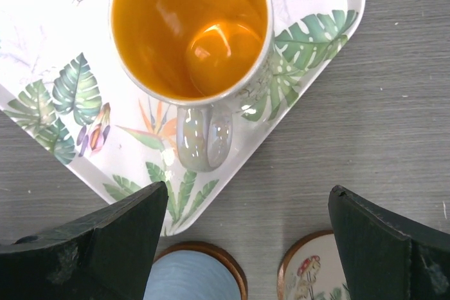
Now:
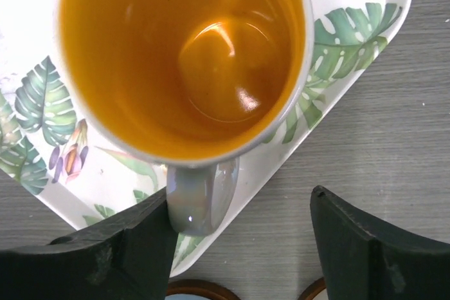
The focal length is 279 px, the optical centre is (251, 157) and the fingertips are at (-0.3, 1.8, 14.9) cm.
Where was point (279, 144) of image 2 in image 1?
[265, 122]
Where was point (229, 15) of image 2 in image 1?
[225, 18]
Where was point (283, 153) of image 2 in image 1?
[267, 129]
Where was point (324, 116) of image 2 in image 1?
[300, 97]
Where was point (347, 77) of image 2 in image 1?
[318, 66]
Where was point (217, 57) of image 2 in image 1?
[216, 50]
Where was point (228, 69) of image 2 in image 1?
[224, 58]
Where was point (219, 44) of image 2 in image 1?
[218, 40]
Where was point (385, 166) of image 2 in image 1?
[352, 140]
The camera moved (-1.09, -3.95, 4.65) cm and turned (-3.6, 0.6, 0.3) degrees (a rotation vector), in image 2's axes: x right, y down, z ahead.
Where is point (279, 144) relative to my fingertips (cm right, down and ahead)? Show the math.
In image 1: (265, 122)
Lens distortion: small
With the camera's turn undone = (265, 122) rotated by (3.6, -0.6, -0.3) degrees = (262, 104)
Shift in y = 104 - 144 = -40 px
Pixels from centre = 104 - 157 = -53 px
Depth = (focal length · move down - pixels from centre · move ahead) / shift = (279 · (-3.95) - (-53) · 4.65) / (-40) = (-1102.05 - (-246.45)) / (-40) = -855.6 / (-40) = 21.4 cm
Right of the camera = (x - centre x) · depth / focal length = (279 - 251) · 21.4 / 279 = 2.1 cm
Down from the camera = (y - centre y) · depth / focal length = (144 - 157) · 21.4 / 279 = -1.0 cm
From the fingertips = (right, down, depth) - fingertips = (2.1, -1.0, 21.4) - (-0.3, 1.8, 14.9) = (2.4, -2.8, 6.5) cm
Between the fingers? no
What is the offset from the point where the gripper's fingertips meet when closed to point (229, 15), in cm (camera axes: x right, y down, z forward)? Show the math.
In image 1: (225, 18)
Lens distortion: small
With the camera's turn undone = (225, 18) rotated by (3.6, -0.6, -0.3) degrees = (220, -5)
Shift in y = -5 - 15 = -20 px
Pixels from centre = -5 - 157 = -162 px
Depth = (focal length · move down - pixels from centre · move ahead) / shift = (279 · (-3.95) - (-162) · 4.65) / (-20) = (-1102.05 - (-753.3)) / (-20) = -348.75 / (-20) = 17.4 cm
Right of the camera = (x - centre x) · depth / focal length = (229 - 251) · 17.4 / 279 = -1.4 cm
Down from the camera = (y - centre y) · depth / focal length = (15 - 157) · 17.4 / 279 = -8.9 cm
From the fingertips = (right, down, depth) - fingertips = (-1.4, -8.9, 17.4) - (-0.3, 1.8, 14.9) = (-1.1, -10.7, 2.5) cm
Between the fingers? no
